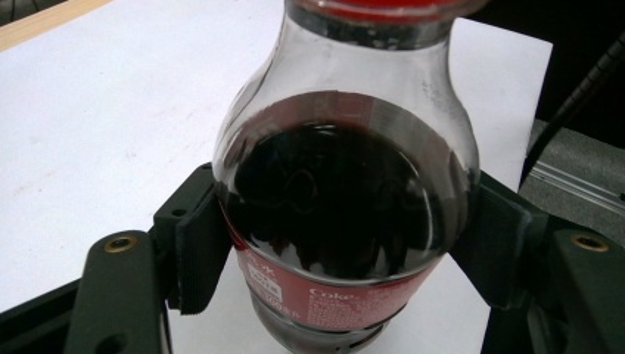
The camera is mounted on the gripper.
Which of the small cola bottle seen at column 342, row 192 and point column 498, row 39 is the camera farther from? Point column 498, row 39 is the farther one.
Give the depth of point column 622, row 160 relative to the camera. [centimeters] 111.9 cm from the camera.
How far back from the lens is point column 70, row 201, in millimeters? I'd estimate 224 mm.
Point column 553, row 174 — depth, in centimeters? That's 107.0 cm.
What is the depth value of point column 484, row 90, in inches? The depth is 12.7 in.
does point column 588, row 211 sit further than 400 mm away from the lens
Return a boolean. True
